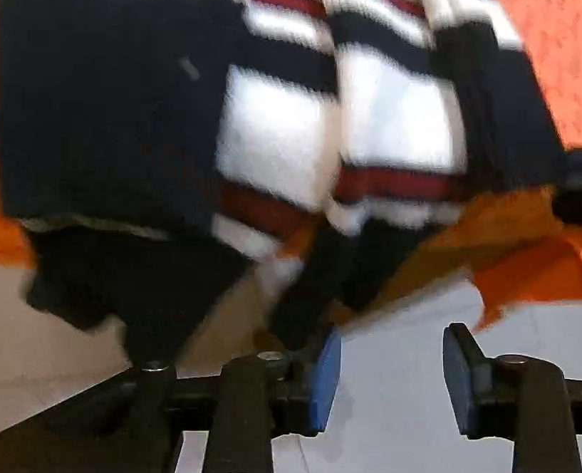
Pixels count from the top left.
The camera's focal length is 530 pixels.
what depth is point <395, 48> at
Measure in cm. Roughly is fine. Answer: Maybe 20cm.
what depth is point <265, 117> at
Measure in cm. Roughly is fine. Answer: Maybe 17cm.
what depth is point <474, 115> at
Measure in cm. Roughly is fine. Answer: Maybe 21cm.
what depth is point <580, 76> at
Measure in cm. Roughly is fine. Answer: Maybe 36cm.
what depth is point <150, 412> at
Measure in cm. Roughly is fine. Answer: Maybe 8cm.
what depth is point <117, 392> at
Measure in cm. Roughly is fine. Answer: Maybe 9cm.
